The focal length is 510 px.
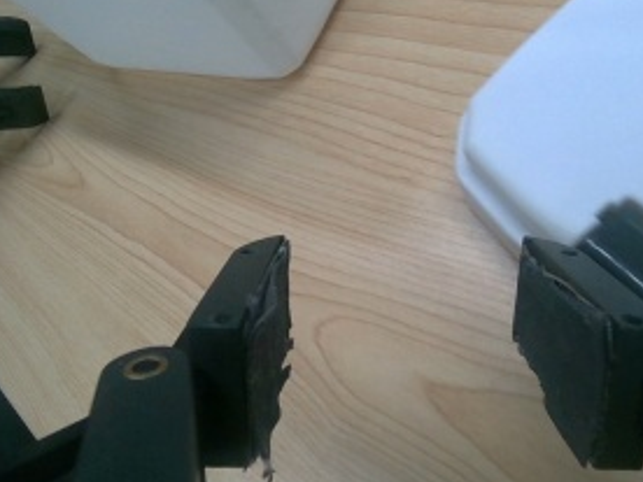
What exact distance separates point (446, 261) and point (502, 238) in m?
0.02

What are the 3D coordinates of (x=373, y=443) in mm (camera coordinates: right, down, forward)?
(15, 59, 145)

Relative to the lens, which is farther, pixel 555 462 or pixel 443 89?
pixel 443 89

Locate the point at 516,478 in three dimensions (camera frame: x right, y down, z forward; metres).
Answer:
(0.049, 0.060, 0.124)

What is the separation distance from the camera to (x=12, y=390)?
23.8 cm

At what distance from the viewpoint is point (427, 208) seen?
0.16m

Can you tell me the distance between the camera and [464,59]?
0.580 feet

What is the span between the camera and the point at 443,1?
19.2cm

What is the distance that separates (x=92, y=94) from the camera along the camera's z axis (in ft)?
0.99

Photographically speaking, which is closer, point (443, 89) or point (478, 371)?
point (478, 371)

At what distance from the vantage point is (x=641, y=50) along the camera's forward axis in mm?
115

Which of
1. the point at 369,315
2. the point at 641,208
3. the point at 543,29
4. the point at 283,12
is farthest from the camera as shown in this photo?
the point at 283,12

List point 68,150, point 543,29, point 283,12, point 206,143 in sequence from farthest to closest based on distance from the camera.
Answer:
point 68,150 > point 206,143 > point 283,12 > point 543,29

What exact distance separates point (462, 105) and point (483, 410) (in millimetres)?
100

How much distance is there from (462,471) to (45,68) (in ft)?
1.14

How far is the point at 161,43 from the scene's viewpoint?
225 mm

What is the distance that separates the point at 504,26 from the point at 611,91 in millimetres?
71

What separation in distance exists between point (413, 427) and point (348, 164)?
94mm

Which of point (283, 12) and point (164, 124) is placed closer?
point (283, 12)

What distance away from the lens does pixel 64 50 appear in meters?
0.34

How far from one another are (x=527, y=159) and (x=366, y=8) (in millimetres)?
124

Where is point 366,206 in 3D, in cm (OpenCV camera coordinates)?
(1.6, -1.2, 17.6)

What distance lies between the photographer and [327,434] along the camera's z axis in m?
0.15
